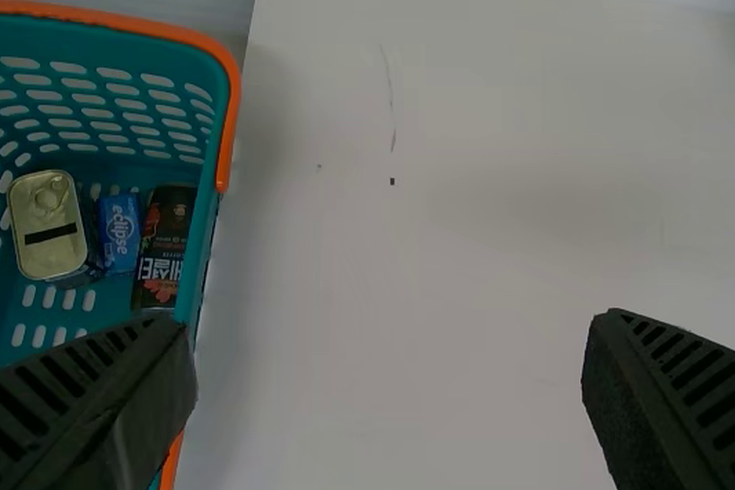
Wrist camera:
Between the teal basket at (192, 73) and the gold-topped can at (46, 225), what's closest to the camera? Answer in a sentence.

Between the teal basket at (192, 73) and the gold-topped can at (46, 225), the one that comes first in depth is the teal basket.

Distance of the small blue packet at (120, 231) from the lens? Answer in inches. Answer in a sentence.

From the viewpoint of this photo, the small blue packet at (120, 231) is 19.7in away.

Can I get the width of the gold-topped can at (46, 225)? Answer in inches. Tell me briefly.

The gold-topped can at (46, 225) has a width of 2.3in.

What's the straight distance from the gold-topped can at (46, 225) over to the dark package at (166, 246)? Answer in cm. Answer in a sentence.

The distance of the gold-topped can at (46, 225) from the dark package at (166, 246) is about 11.4cm.

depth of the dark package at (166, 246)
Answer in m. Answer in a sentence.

In camera coordinates, the dark package at (166, 246) has a depth of 0.461m.

